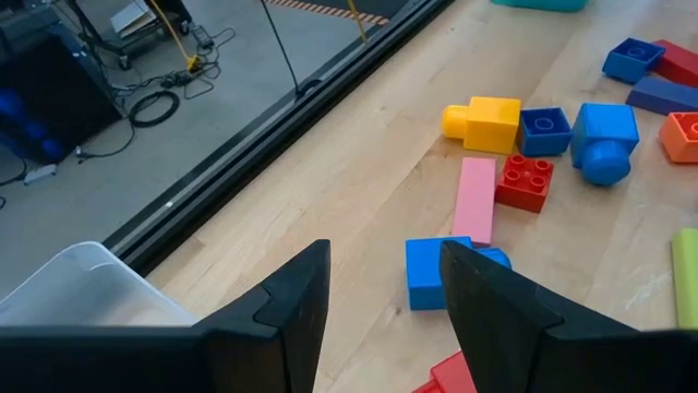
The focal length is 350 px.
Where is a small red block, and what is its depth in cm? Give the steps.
Pixel: (527, 174)
Opposite edges: (517, 208), (530, 158)
Span in the image = sqrt((530 - 517)^2 + (208 - 158)^2) = 52 px
Actual span ≈ 3.7 cm
Depth = focal length * actual span / span in the image = 350 * 3.7 / 52 = 24.9 cm
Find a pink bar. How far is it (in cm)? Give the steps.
Pixel: (476, 187)
Opposite edges: (457, 200), (493, 203)
Span in the image = sqrt((493 - 457)^2 + (203 - 200)^2) = 36 px
Actual span ≈ 2.3 cm
Depth = focal length * actual span / span in the image = 350 * 2.3 / 36 = 22.4 cm
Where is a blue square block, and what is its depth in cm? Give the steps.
Pixel: (634, 58)
Opposite edges: (626, 82), (639, 40)
Span in the image = sqrt((639 - 626)^2 + (82 - 40)^2) = 44 px
Actual span ≈ 3.9 cm
Depth = focal length * actual span / span in the image = 350 * 3.9 / 44 = 31.0 cm
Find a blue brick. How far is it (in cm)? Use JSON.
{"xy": [660, 96], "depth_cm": 27.7}
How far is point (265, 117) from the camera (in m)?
1.798
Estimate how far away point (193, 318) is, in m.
0.221
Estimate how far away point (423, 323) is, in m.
0.208
